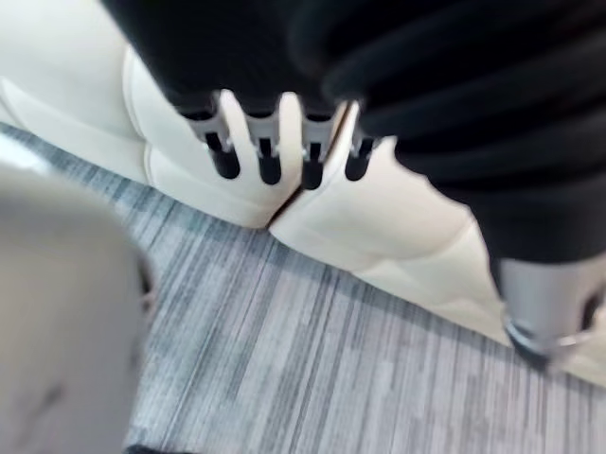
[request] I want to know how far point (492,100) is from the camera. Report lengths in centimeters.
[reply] roughly 7.1 centimeters
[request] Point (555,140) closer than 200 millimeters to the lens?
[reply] yes
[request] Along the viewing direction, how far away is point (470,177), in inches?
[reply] roughly 3.5 inches
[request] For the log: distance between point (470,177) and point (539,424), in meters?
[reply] roughly 1.171 meters
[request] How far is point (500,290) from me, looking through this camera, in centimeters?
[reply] roughly 14.0 centimeters
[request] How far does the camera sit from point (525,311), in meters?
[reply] roughly 0.138 meters
